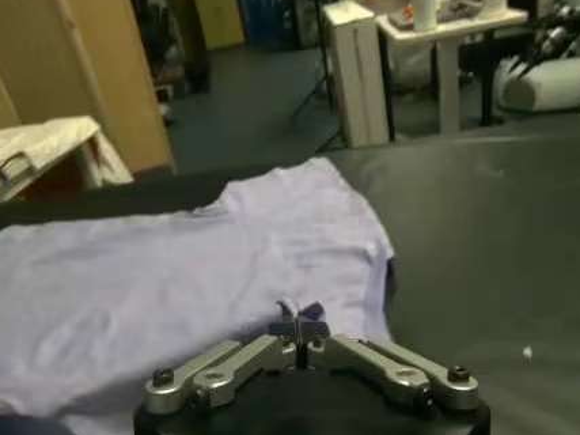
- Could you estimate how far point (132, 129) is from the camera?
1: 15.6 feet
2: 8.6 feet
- 2
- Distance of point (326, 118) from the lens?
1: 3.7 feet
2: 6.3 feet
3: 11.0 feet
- 3
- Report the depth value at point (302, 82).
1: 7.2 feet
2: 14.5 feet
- 2
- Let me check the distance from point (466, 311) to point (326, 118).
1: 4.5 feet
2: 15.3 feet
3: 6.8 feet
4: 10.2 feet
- 4
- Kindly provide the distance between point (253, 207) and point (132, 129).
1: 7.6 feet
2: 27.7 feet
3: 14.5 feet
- 1
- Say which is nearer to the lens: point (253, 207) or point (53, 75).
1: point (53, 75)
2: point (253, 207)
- 2
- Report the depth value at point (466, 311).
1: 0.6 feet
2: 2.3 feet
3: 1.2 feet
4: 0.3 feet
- 3
